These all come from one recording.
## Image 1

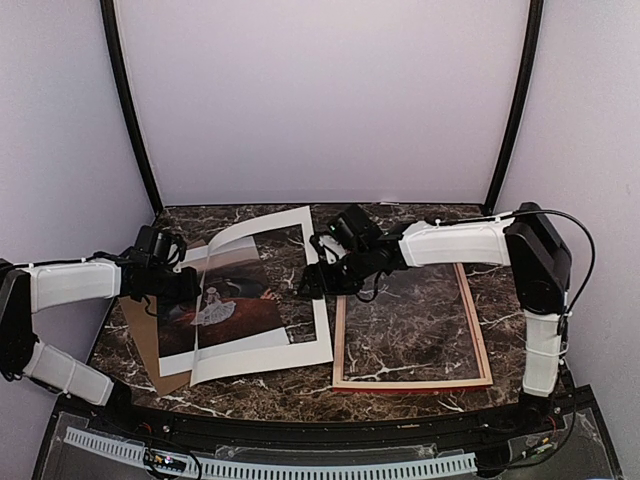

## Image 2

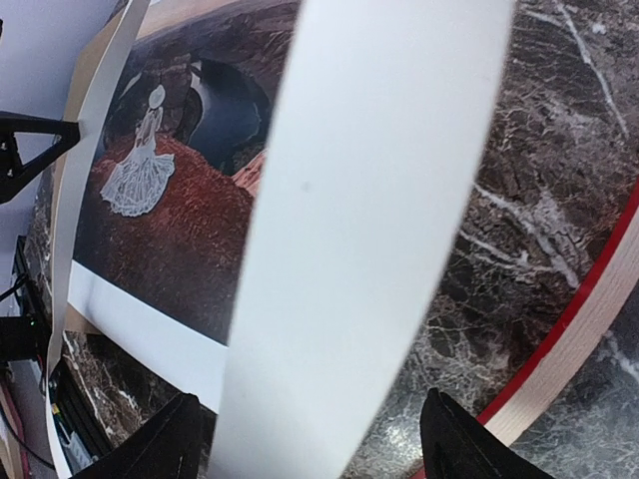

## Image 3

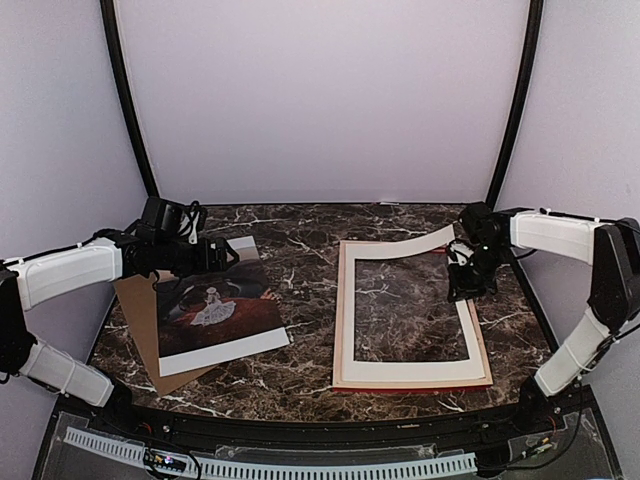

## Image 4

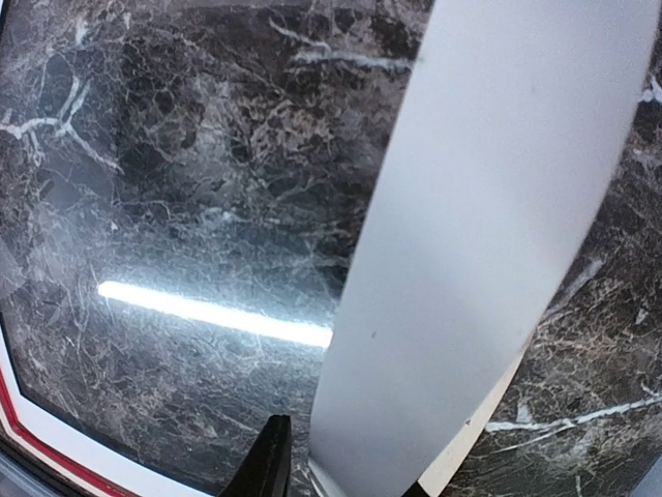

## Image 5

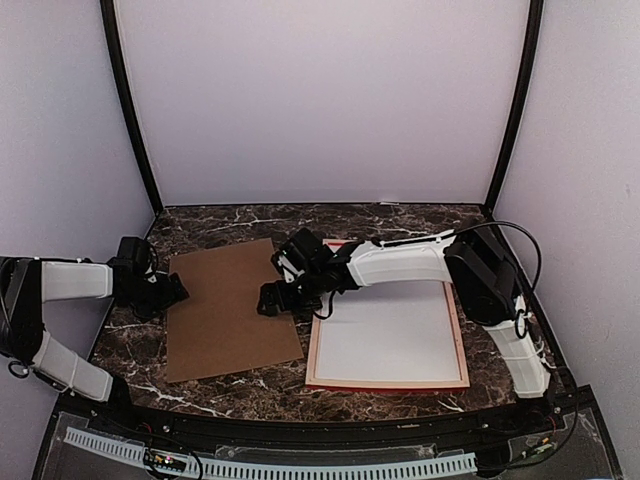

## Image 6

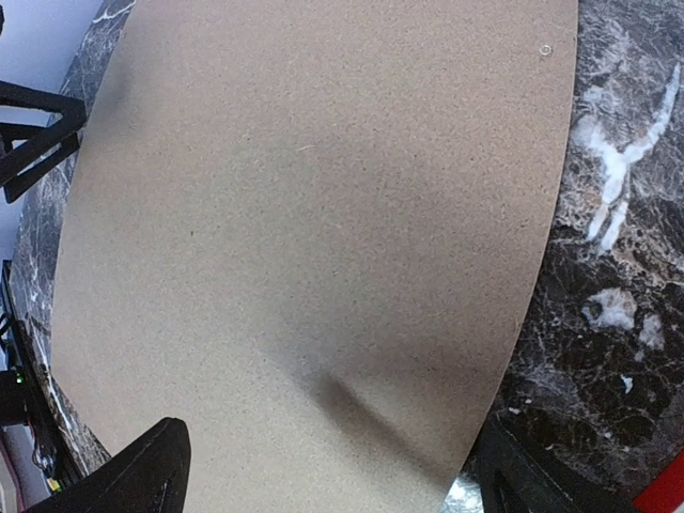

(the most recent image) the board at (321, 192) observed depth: 12.6 cm.
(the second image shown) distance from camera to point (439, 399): 8.4 cm.
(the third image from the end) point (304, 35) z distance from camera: 11.3 cm.
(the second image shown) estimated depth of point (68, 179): 23.3 cm.
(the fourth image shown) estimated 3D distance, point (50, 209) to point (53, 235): 1.4 cm.
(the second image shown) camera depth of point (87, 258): 29.3 cm.
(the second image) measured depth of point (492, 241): 13.7 cm.
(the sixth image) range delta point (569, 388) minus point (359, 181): -3.4 cm.
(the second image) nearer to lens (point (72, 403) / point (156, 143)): Point (156, 143).
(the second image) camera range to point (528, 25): 12.9 cm.
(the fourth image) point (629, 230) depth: 11.2 cm.
